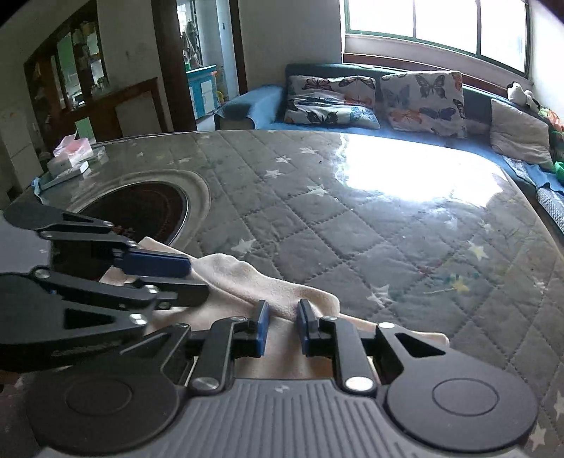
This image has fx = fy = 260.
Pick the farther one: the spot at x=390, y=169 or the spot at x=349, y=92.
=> the spot at x=349, y=92
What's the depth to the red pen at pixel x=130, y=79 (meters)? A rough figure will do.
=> No red pen in view, so I can't say.
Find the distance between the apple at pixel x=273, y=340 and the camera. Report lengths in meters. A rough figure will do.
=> This photo doesn't show any apple.
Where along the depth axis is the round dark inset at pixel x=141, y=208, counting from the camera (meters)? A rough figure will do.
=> approx. 0.3 metres
